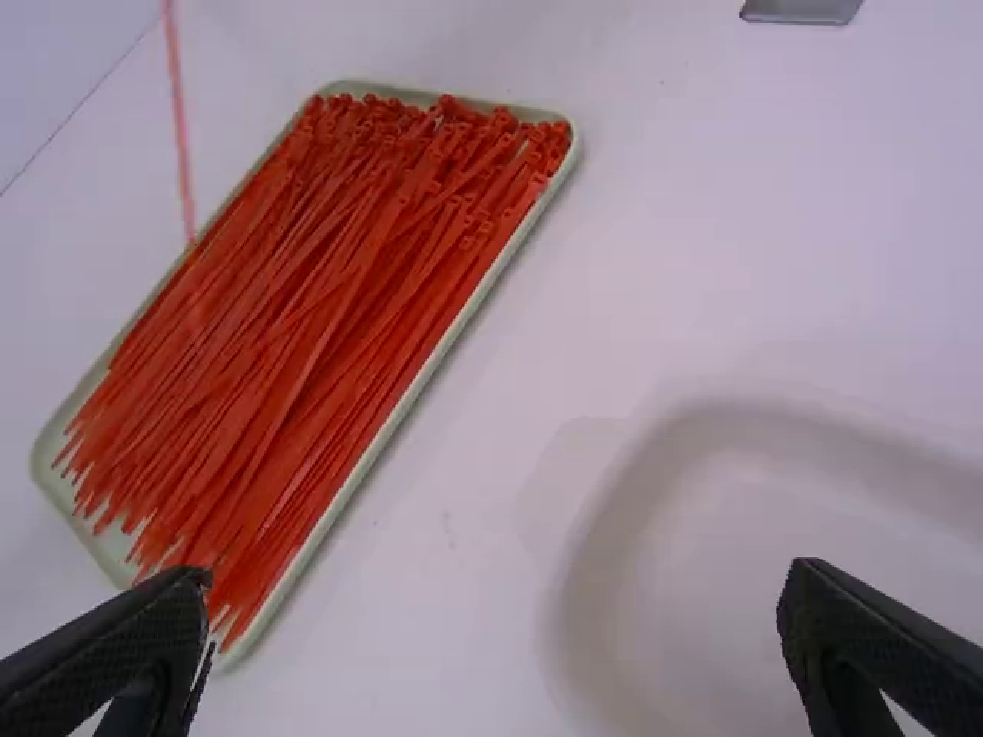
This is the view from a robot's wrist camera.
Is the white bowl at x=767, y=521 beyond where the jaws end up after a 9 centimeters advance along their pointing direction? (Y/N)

Y

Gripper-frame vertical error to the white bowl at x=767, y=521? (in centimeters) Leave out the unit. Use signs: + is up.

-8.2

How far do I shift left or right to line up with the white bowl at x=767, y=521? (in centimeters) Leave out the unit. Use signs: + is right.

10.6

